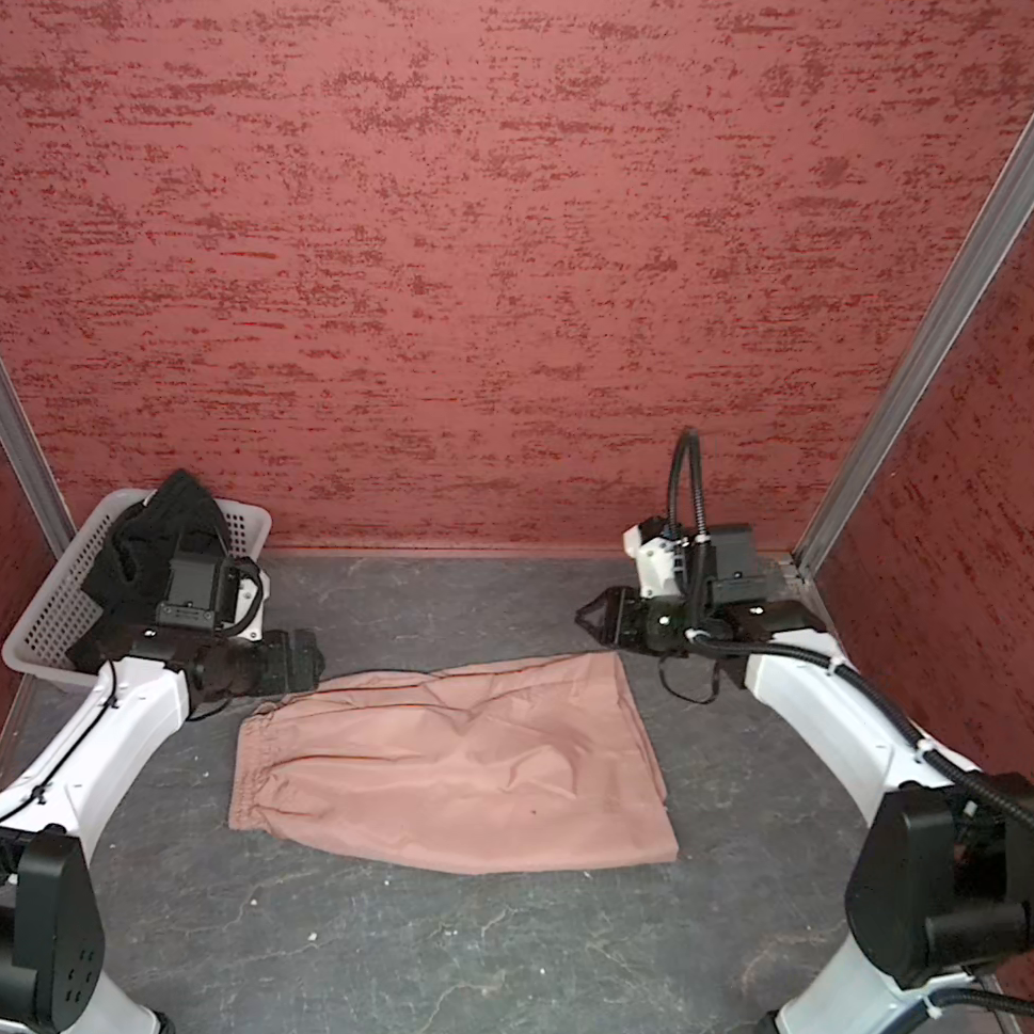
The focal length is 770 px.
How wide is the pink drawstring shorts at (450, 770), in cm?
27.6
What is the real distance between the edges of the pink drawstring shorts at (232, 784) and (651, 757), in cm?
52.4
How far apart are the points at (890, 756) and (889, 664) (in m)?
0.681
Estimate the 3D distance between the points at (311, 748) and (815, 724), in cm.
57.4
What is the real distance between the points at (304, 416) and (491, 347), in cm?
27.1
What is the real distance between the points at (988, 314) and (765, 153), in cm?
34.3
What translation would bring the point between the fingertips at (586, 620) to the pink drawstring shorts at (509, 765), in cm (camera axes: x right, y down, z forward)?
-8.6, 17.7, 3.6
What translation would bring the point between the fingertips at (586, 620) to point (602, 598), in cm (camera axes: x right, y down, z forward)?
0.2, -2.4, -6.9
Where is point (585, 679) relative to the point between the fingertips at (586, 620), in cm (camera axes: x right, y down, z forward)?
3.0, 7.8, 13.5
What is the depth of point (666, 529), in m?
0.819
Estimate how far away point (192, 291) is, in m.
0.931
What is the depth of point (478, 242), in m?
0.880
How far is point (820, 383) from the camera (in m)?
1.037
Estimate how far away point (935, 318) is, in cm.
94.4
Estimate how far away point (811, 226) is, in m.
0.878
